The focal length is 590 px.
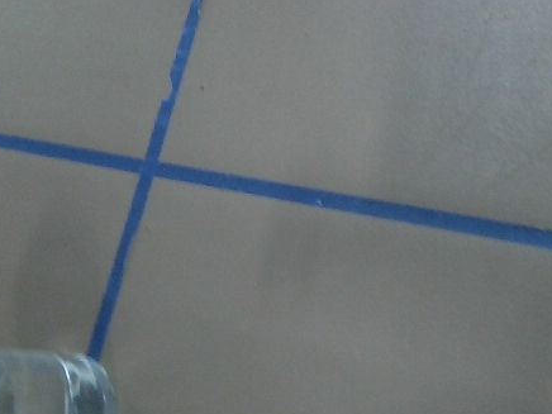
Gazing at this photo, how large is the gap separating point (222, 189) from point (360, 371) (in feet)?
0.435

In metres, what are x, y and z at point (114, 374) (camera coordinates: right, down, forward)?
(-0.094, 0.097, 0.345)

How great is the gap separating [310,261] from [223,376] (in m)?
0.080

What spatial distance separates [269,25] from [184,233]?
0.143 metres

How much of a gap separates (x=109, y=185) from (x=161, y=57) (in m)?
0.091

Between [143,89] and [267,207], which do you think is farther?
[143,89]

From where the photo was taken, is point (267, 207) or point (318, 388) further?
point (267, 207)

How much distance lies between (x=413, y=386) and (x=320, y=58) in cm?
19.7

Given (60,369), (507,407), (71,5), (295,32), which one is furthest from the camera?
(71,5)

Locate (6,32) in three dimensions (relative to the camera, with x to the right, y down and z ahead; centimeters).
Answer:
(-19.6, -12.8, 43.2)

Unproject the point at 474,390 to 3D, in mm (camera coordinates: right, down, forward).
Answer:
(99, 92, 292)

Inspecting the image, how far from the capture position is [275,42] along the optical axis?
369mm

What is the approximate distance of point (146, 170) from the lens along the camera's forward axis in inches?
14.65

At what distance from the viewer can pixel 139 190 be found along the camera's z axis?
1.213 ft

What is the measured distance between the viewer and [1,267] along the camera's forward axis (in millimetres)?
384

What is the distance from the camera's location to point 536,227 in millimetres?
301

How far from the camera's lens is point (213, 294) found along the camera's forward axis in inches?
13.40

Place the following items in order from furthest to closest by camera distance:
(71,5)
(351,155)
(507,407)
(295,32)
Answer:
(71,5) > (295,32) > (351,155) > (507,407)

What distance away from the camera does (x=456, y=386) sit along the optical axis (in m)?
0.294

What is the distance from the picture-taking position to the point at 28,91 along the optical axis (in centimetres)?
41.3

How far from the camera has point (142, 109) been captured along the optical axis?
38.4 cm

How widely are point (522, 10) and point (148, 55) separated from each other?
0.772 ft
